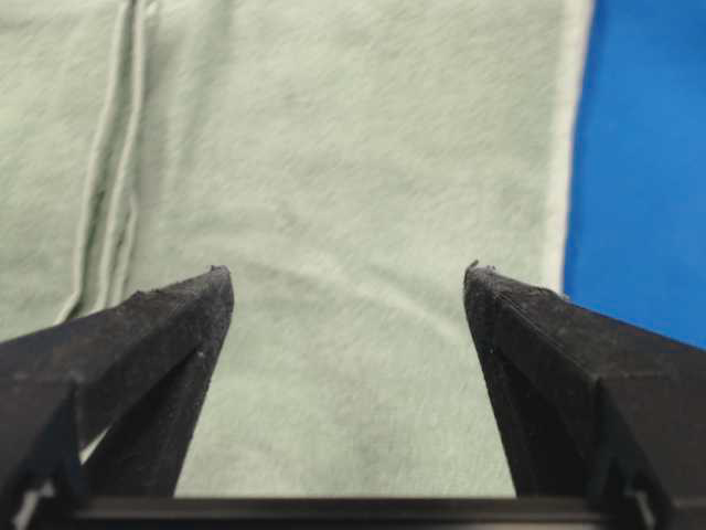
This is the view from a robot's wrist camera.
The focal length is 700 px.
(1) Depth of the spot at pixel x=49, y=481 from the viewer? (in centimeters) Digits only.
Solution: 8.9
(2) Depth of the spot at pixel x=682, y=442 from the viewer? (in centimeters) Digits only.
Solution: 8.6
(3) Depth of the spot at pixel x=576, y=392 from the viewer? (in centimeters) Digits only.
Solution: 10.0
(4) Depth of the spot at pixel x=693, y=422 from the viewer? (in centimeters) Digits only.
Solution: 8.7
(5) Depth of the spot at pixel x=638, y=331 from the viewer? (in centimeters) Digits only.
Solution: 11.3
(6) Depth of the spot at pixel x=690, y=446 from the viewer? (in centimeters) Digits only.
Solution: 8.7
